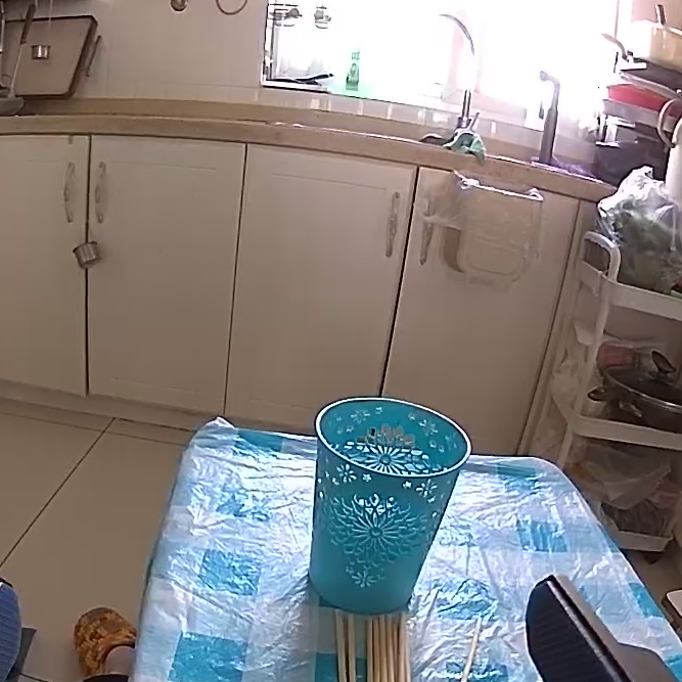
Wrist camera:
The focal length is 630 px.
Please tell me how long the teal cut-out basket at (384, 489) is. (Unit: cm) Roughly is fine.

Roughly 19cm

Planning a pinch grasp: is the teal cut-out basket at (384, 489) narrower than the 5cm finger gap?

No

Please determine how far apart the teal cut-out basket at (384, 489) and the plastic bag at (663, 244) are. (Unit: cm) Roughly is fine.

Roughly 90cm

